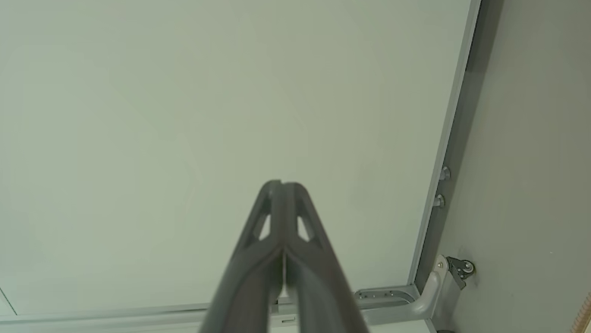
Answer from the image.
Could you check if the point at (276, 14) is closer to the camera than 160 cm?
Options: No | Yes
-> Yes
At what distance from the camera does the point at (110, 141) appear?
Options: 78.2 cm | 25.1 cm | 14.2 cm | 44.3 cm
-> 78.2 cm
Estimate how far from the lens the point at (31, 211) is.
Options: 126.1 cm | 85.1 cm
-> 85.1 cm
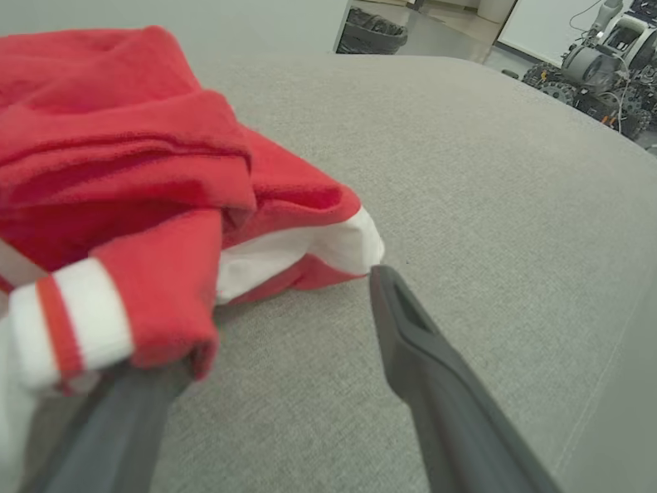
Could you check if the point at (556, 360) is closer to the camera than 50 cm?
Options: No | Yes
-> Yes
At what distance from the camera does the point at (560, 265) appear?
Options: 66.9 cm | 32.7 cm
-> 32.7 cm
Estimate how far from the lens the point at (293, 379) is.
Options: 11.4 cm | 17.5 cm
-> 17.5 cm
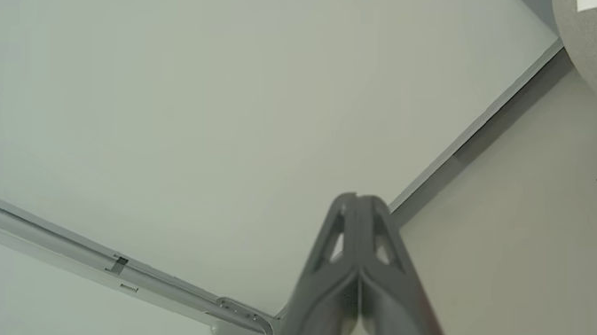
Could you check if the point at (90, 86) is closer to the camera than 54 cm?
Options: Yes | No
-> No
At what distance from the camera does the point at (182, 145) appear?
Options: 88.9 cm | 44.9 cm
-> 88.9 cm
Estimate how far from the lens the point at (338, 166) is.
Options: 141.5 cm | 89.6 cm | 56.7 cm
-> 89.6 cm
